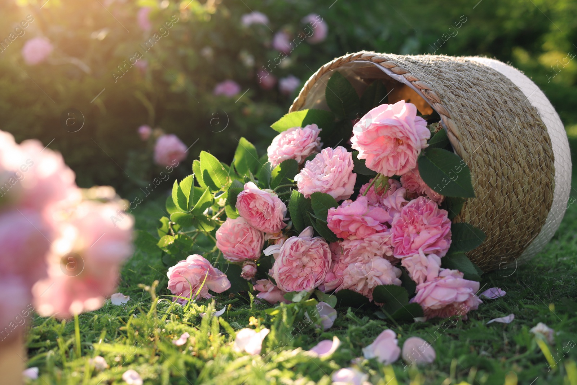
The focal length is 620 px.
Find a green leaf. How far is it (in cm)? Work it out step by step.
Pixel: (304, 119)
Edges: (271, 126), (334, 116)
Span in the image = √((334 − 271)² + (126 − 116)²) = 64 px
Real span ≈ 6.8 cm
Depth = focal length × real span ÷ span in the image = 620 × 6.8 ÷ 64 = 65.9 cm
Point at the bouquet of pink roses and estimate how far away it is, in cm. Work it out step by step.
Pixel: (331, 213)
Edges: (163, 222), (472, 197)
Span in the image = √((472 − 163)² + (222 − 197)²) = 310 px
Real span ≈ 28.0 cm
Depth = focal length × real span ÷ span in the image = 620 × 28.0 ÷ 310 = 56.0 cm
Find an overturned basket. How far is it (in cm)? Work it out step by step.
Pixel: (481, 139)
Edges: (359, 52), (562, 216)
Span in the image = √((562 − 359)² + (216 − 52)²) = 261 px
Real span ≈ 24.4 cm
Depth = focal length × real span ÷ span in the image = 620 × 24.4 ÷ 261 = 58.0 cm
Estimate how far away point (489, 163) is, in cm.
54.6
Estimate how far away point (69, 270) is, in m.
0.38
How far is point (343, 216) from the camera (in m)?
0.54
